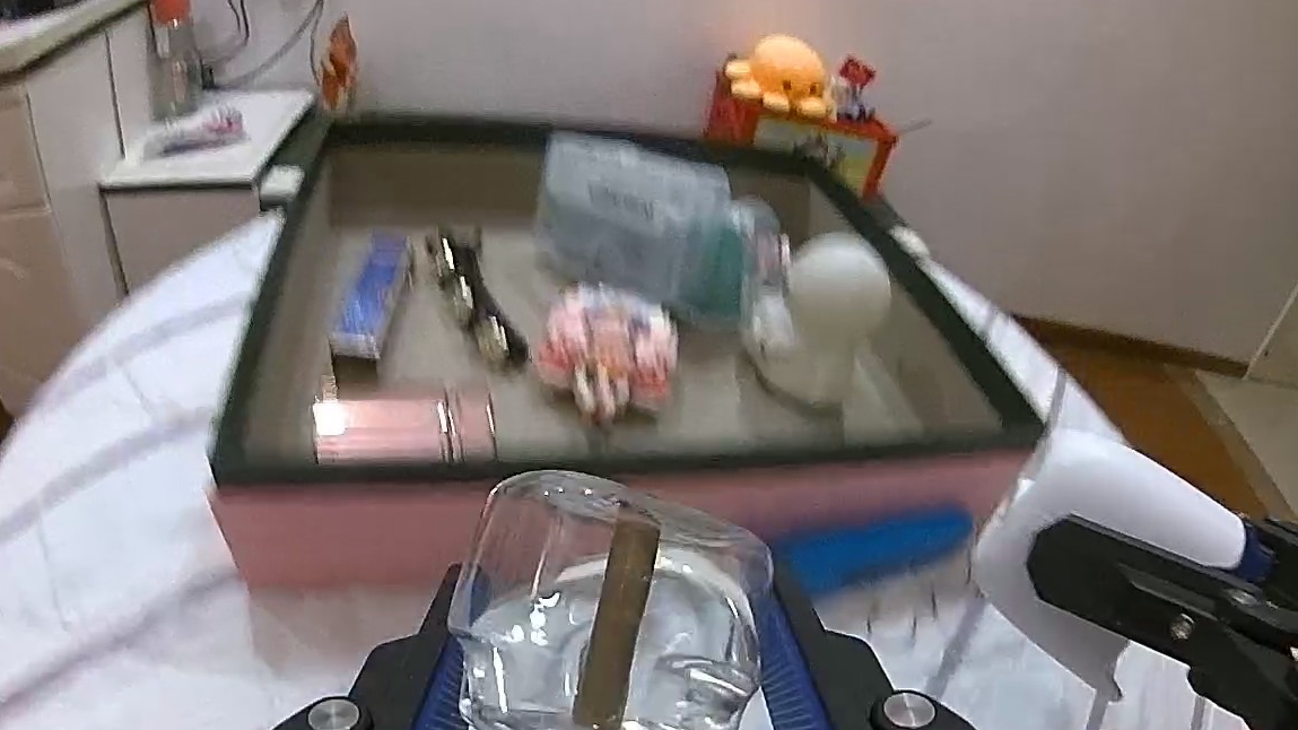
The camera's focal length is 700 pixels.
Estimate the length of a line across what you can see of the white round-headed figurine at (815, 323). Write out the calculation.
Actual size: about 7.3 cm
Endpoints: (782, 392), (859, 237)
Apparent size = sqrt((859 - 782)^2 + (392 - 237)^2) = 173 px
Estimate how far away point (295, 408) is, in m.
0.241
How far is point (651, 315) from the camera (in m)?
0.283
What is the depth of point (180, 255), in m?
1.004
